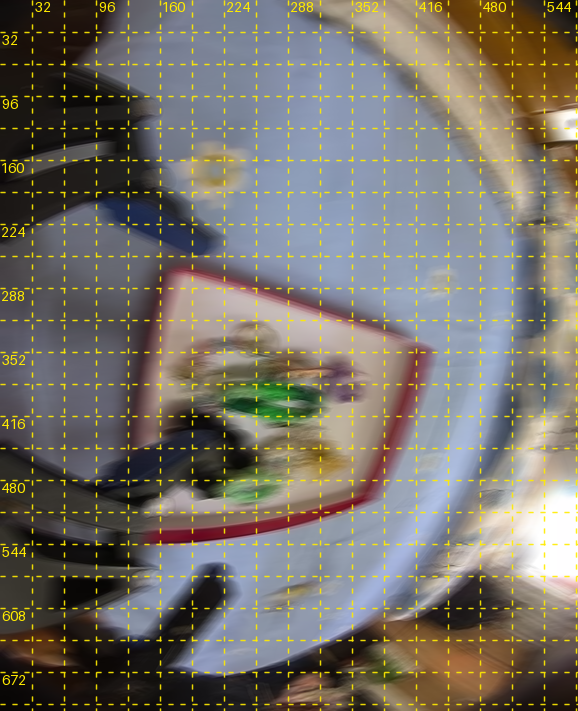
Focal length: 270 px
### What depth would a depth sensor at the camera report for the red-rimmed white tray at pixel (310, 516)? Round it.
~10 inches

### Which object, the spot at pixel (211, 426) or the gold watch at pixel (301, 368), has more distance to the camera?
the gold watch at pixel (301, 368)

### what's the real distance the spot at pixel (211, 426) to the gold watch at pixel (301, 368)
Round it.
~3 inches

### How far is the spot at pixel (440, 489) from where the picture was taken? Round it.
~20 inches

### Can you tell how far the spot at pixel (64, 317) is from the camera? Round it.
~5 inches

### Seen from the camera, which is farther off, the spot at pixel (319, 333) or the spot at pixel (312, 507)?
the spot at pixel (312, 507)

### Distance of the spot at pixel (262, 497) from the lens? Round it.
~8 inches

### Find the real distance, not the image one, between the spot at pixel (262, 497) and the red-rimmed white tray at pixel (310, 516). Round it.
~4 inches

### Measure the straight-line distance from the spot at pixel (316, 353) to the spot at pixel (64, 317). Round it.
~8 inches

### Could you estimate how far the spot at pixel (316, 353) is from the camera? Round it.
~9 inches

